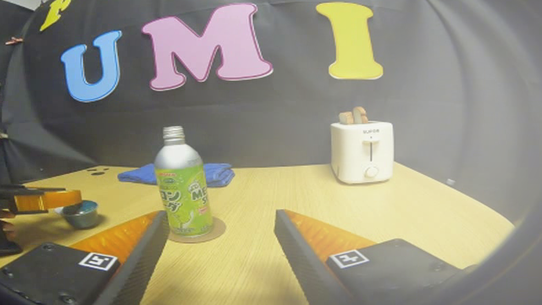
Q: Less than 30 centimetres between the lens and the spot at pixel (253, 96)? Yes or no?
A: no
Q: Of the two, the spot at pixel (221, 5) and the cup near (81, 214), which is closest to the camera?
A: the cup near (81, 214)
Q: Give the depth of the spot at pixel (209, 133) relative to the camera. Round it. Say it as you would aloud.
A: fifty-seven centimetres
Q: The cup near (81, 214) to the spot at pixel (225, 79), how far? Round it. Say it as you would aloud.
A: forty-nine centimetres
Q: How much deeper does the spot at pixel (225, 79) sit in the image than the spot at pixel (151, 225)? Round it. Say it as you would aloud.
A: forty-one centimetres
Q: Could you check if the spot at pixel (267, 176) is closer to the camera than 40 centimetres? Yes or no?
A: no
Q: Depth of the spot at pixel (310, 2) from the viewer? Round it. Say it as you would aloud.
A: forty-five centimetres
